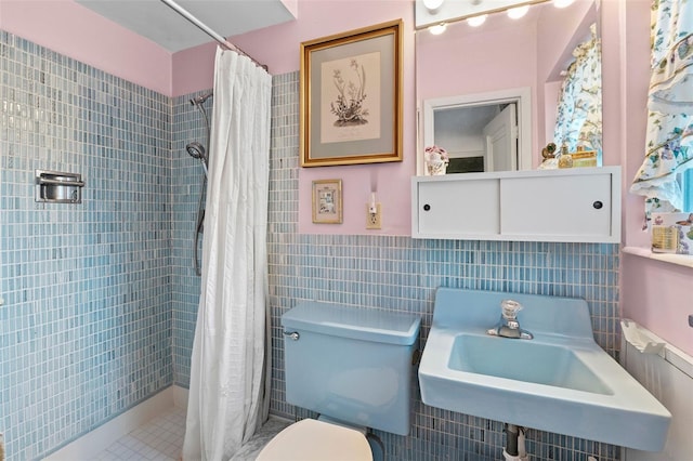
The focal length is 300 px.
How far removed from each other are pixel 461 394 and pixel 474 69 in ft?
3.90

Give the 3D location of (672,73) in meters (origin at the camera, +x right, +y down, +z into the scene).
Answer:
(0.79, -0.38, 0.73)

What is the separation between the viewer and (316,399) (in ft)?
4.05

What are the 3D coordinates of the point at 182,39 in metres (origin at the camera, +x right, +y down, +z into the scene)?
(-0.96, -1.12, 1.79)

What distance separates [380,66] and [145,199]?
150cm

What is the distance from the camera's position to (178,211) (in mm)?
1918

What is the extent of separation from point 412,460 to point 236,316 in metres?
1.00

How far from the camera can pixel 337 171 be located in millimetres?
1478

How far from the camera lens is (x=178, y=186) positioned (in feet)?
6.31

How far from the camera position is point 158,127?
6.10ft

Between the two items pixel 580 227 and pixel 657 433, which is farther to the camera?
pixel 580 227

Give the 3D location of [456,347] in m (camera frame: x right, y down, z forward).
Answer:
(0.40, 0.43, 1.11)

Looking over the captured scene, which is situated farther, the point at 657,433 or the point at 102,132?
the point at 102,132

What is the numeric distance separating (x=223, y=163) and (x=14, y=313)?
1.04 metres

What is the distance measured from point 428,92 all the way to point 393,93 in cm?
15

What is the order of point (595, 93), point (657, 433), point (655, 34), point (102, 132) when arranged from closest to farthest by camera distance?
point (657, 433) < point (655, 34) < point (595, 93) < point (102, 132)

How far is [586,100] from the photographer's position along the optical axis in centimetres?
110

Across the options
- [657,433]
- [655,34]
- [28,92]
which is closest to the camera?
[657,433]

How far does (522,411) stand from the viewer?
791 millimetres

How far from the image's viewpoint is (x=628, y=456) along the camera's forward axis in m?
1.05

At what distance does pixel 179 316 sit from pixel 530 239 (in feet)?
6.47

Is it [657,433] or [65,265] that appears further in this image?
[65,265]

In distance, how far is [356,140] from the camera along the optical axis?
1.43 metres
